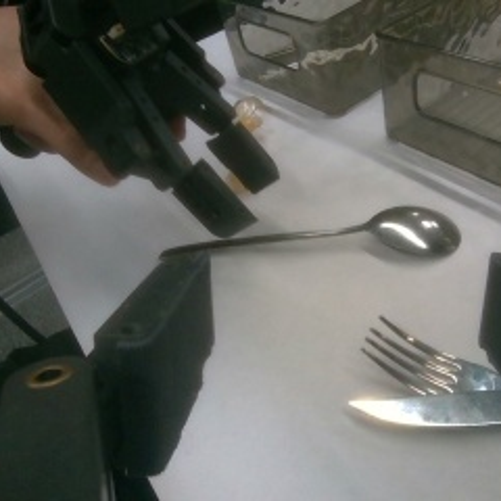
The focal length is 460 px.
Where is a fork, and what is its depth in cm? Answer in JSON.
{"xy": [431, 370], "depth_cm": 20.3}
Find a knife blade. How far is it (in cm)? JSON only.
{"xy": [464, 410], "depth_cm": 18.5}
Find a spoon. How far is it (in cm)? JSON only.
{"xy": [410, 228], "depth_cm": 25.7}
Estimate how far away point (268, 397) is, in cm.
20.9
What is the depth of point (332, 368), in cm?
21.4
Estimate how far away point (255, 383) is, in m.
0.215
